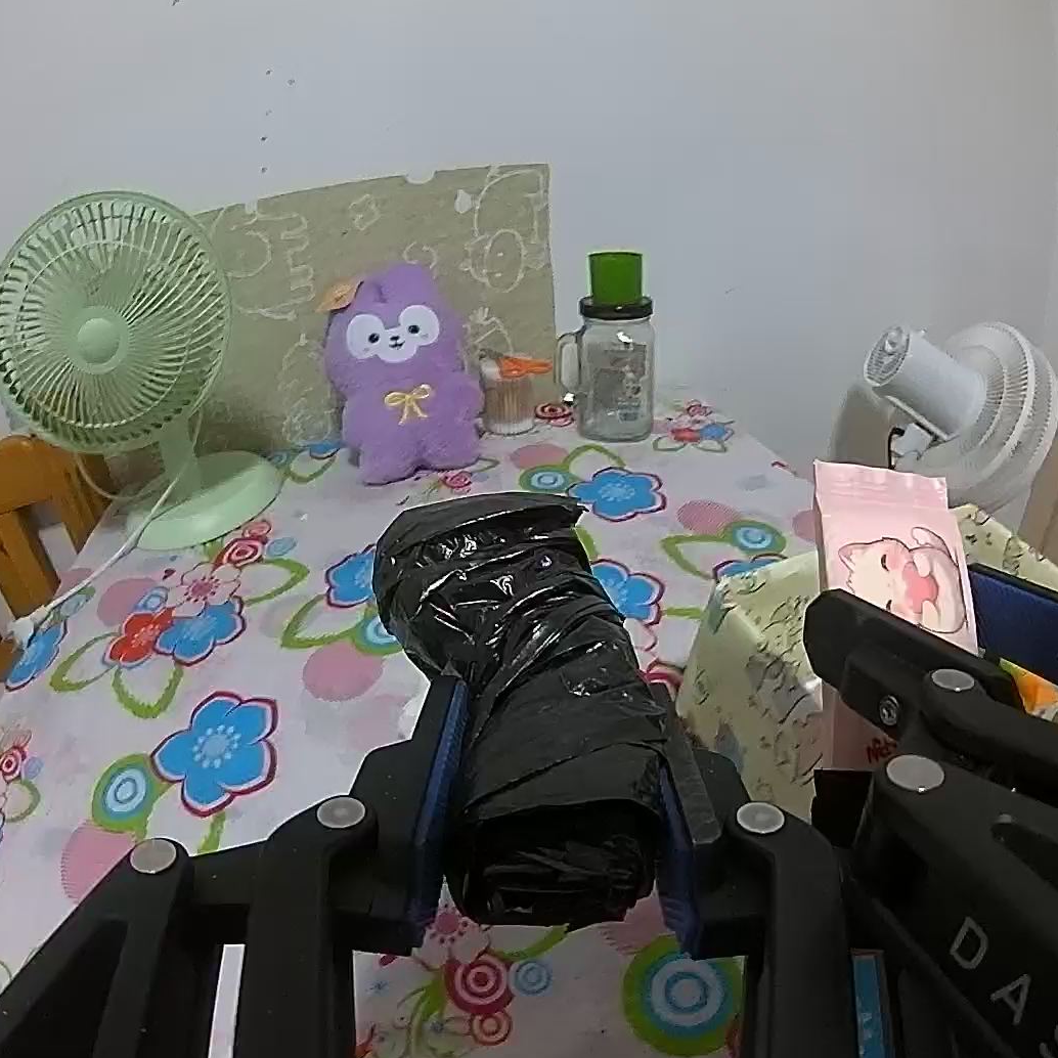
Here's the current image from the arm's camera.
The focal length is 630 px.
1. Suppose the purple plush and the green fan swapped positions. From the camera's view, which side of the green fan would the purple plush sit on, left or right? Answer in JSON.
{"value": "left"}
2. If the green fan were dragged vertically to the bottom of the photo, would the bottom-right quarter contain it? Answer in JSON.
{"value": "no"}
